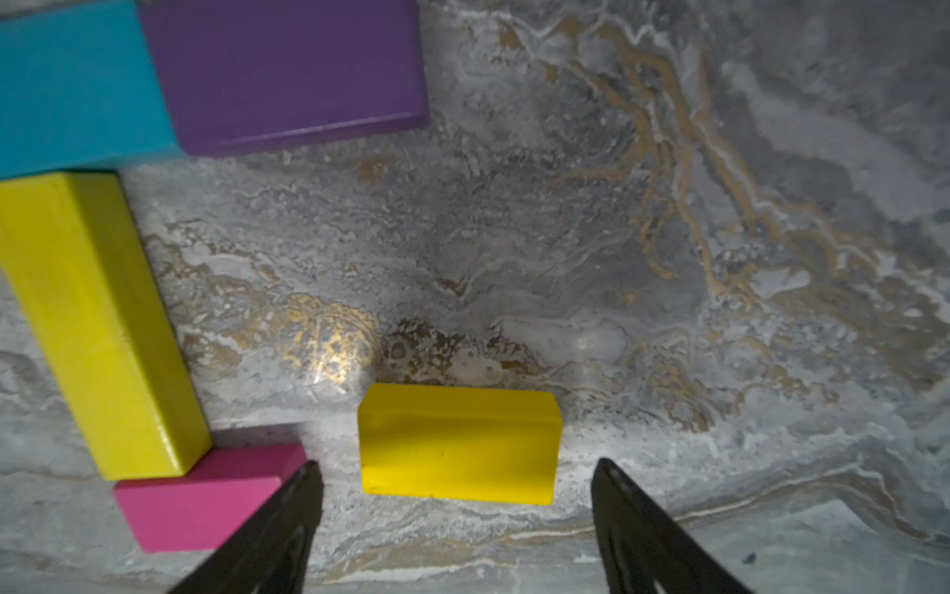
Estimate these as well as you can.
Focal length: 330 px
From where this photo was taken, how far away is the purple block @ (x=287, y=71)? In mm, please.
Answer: 77 millimeters
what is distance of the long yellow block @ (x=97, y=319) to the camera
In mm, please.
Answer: 96 millimeters
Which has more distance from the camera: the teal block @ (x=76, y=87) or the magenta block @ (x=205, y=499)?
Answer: the magenta block
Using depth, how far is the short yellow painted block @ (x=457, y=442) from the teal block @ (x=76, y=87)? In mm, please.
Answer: 129 millimeters
